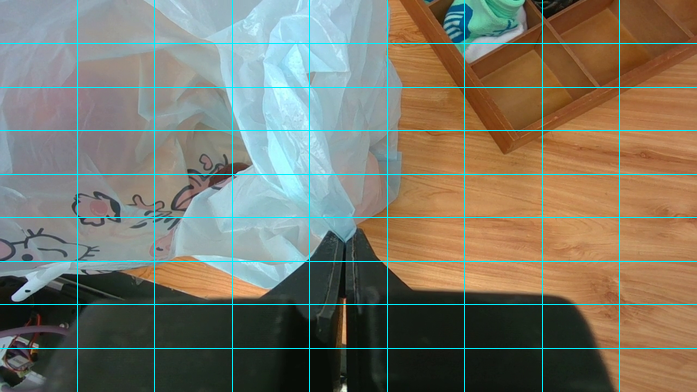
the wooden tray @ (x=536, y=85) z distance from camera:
37.4 centimeters
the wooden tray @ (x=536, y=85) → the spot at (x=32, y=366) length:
71.0 centimeters
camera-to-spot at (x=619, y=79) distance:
31.2 centimeters
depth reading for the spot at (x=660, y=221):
32.9 centimeters
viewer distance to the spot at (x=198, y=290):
43.7 centimeters
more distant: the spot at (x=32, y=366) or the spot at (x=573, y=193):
The spot at (x=32, y=366)
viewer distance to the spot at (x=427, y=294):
3.5 centimeters
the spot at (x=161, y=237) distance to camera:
34.7 centimeters
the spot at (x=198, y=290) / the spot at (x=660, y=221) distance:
50.3 centimeters
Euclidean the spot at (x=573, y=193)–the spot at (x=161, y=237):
41.5 centimeters
